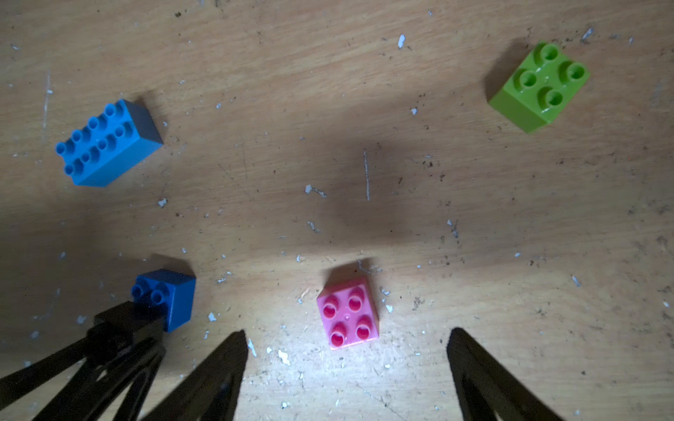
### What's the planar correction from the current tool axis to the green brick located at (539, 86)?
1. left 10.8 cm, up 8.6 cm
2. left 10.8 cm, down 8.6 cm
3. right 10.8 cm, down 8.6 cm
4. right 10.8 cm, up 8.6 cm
4.

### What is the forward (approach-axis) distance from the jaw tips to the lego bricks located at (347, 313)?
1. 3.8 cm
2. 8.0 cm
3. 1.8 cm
1.

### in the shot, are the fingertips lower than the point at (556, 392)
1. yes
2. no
2.

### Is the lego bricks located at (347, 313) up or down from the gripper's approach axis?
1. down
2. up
1.

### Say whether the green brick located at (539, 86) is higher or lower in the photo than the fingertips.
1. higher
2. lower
1.

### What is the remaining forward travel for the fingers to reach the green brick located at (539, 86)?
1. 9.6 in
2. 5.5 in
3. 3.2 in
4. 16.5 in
3.

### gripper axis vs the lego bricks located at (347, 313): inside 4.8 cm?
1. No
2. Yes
2.

